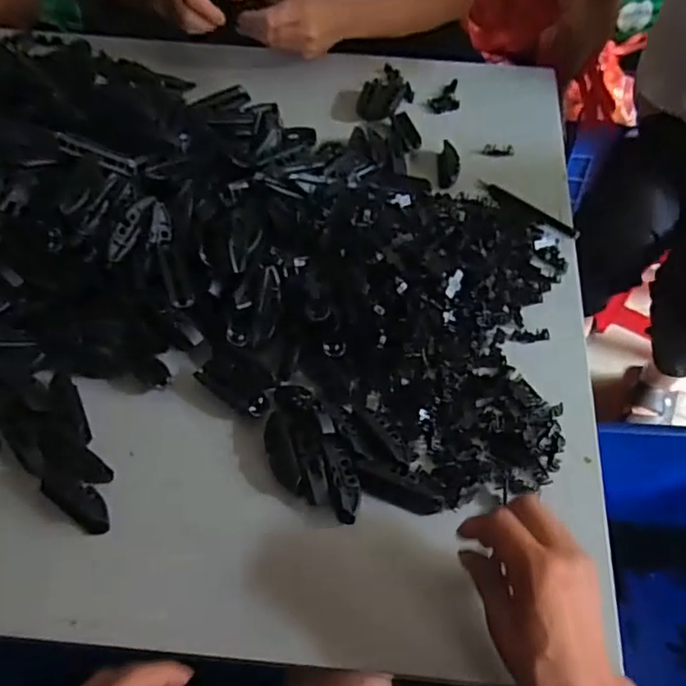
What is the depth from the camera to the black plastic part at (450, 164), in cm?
67.2
